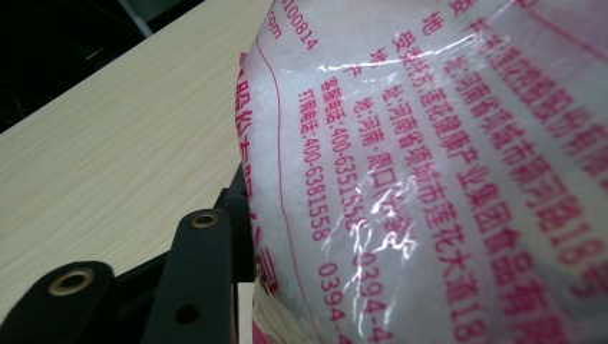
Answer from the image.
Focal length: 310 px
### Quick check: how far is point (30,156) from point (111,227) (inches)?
Just about 7.2 inches.

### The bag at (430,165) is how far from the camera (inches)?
2.5 inches.

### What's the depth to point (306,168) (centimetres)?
It's roughly 7.7 centimetres from the lens.

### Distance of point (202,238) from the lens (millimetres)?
About 72 millimetres from the camera.

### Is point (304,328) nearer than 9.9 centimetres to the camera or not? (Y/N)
Y

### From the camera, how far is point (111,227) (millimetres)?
238 millimetres, roughly.

